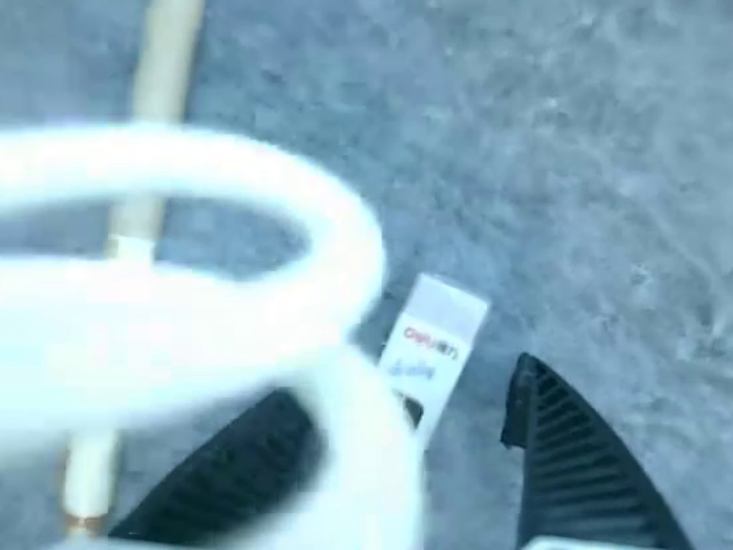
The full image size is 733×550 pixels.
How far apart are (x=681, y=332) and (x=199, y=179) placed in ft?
0.36

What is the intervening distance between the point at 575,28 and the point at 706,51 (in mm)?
27

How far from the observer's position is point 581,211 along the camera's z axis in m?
0.13

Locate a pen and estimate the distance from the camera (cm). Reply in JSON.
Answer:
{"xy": [151, 91], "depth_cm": 13.7}

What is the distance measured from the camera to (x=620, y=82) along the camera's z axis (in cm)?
12.3

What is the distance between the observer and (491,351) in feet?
0.43

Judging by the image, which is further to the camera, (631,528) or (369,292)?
(369,292)

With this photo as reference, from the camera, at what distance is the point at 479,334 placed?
0.13m

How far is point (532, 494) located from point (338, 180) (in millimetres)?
79

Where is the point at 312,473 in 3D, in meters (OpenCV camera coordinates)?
(-0.009, 0.033, 0.100)

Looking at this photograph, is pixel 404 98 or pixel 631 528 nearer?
pixel 631 528

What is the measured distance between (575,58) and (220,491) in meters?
0.11

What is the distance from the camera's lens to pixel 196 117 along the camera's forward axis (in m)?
0.14

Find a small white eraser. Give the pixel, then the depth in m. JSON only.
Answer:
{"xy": [428, 336], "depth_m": 0.118}

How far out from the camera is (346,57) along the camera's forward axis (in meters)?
0.14

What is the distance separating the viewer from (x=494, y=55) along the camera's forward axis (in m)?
0.13

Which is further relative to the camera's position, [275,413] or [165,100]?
[165,100]

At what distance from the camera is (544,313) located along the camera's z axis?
0.13 m

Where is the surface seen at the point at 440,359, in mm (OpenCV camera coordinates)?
(15, 17, 118)
